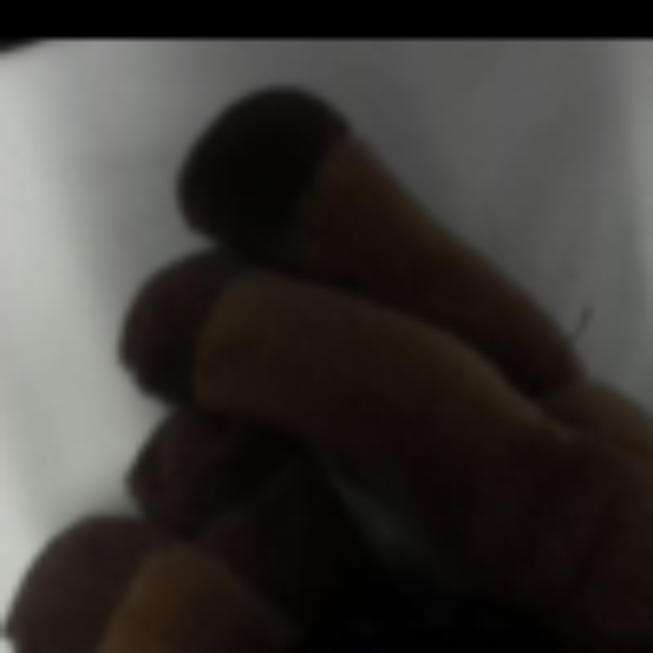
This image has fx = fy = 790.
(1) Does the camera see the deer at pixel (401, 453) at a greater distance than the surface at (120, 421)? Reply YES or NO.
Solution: NO.
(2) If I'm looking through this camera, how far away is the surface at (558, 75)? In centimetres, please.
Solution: Approximately 15.4 cm.
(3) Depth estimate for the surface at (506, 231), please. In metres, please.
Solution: Approximately 0.155 m.
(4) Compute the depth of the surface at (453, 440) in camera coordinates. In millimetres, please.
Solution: Approximately 110 mm.
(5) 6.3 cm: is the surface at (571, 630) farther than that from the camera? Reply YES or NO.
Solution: YES.
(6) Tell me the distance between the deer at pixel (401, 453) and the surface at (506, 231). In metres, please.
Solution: Approximately 0.061 m.
